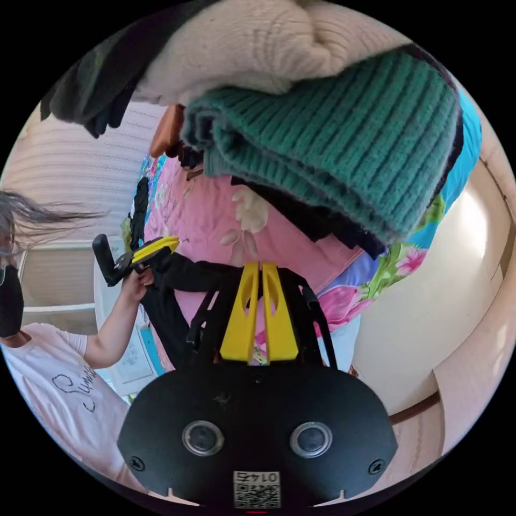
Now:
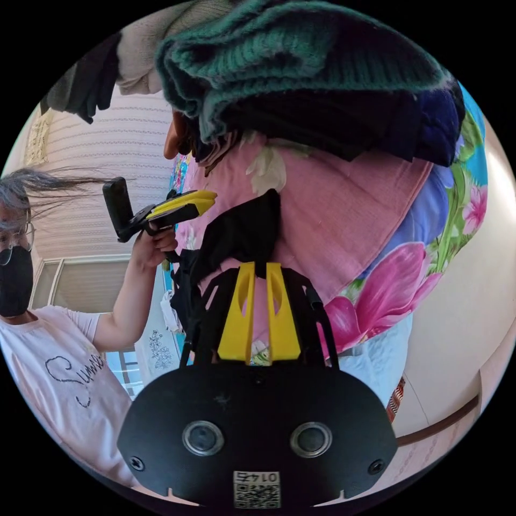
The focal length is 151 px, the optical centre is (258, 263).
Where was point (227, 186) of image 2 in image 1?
[212, 203]
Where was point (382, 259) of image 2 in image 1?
[324, 292]
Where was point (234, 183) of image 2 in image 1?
[219, 203]
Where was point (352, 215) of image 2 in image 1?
[309, 264]
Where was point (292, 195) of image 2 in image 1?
[270, 236]
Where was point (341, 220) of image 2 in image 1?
[301, 265]
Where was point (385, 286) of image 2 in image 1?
[325, 307]
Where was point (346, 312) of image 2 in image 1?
hidden
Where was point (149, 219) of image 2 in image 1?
moved
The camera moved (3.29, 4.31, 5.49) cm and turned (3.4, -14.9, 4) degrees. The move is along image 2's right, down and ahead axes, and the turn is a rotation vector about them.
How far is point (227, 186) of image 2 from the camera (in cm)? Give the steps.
Same point in image 1: (212, 203)
Lens distortion: too large to triangulate
Estimated depth ≈ 26.2 cm
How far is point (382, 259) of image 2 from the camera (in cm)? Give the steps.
Same point in image 1: (324, 292)
Lens distortion: too large to triangulate
Estimated depth ≈ 9.7 cm
